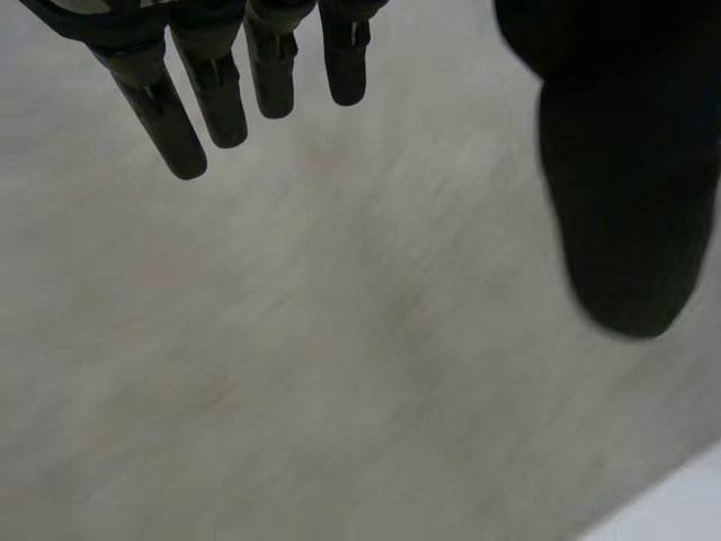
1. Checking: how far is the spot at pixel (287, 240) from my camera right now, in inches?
25.3 inches from the camera.
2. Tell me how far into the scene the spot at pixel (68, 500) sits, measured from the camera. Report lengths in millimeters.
The camera is 528 millimeters from the spot at pixel (68, 500).
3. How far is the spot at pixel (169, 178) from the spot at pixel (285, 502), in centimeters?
About 47.0 centimeters apart.
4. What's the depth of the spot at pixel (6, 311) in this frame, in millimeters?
Approximately 554 millimeters.
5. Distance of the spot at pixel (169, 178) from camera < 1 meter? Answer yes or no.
Yes.
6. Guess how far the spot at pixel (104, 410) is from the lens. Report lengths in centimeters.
Approximately 55.4 centimeters.
